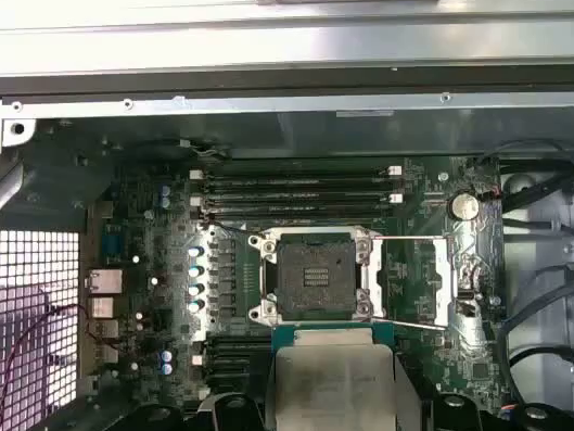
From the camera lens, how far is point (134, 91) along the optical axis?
19.0cm

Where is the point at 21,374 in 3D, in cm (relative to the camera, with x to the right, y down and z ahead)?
(-14.7, 8.8, 24.5)

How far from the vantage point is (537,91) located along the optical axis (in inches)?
6.98

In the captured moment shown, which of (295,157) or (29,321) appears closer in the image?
(29,321)

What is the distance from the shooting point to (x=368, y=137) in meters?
0.275

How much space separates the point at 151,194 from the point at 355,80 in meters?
0.211

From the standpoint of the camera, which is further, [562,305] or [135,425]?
[562,305]

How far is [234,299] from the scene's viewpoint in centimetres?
32.9

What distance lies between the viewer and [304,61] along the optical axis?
1.179 feet

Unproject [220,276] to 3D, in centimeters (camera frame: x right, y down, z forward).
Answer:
(-4.9, 4.6, 32.9)

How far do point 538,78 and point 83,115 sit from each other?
19.9cm

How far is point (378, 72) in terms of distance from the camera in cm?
18.2

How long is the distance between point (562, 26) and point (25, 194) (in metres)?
0.411

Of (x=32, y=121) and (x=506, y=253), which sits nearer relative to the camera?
(x=32, y=121)

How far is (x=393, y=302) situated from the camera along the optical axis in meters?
0.322

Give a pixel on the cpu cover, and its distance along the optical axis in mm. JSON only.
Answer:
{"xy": [448, 286], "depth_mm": 319}

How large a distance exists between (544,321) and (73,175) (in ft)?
1.147

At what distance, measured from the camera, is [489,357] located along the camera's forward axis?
0.315m
